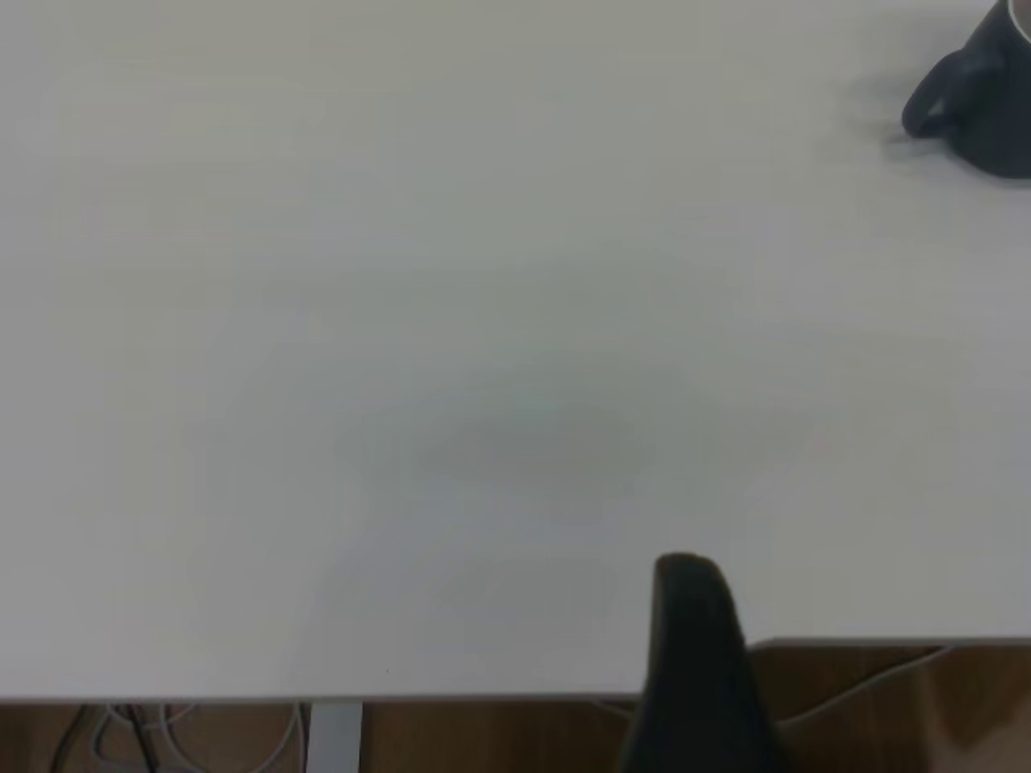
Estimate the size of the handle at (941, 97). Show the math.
Actual size ≈ 5.6 cm
Edges: (911, 134), (978, 53)
Size in the image = √((978 - 911)² + (134 - 53)²) = 105 px
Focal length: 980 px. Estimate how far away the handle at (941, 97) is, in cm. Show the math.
Distance from the camera = focal length · actual size / size in the image = 980 · 5.6 / 105 = 52.3 cm
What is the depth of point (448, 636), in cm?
46.8
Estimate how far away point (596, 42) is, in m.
0.63
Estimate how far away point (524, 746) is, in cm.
140.0
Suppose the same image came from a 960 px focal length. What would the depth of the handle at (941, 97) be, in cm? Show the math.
Distance from the camera = focal length · actual size / size in the image = 960 · 5.6 / 105 = 51.2 cm
